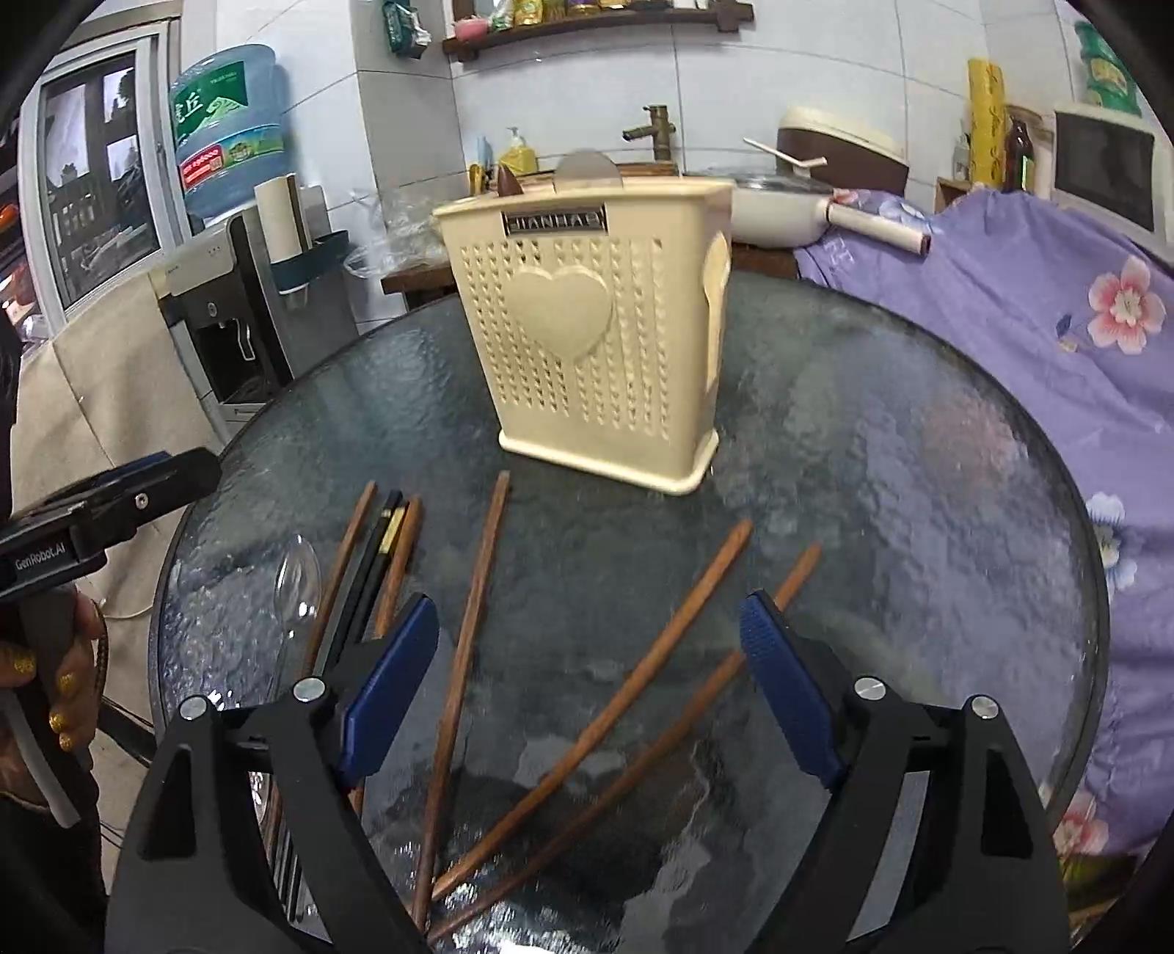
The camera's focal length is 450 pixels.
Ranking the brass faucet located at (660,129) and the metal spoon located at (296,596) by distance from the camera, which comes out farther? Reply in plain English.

The brass faucet lies farther out.

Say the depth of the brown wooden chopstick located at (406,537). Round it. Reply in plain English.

Roughly 9 in.

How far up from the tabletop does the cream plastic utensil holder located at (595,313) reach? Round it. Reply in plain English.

It's 6 in tall.

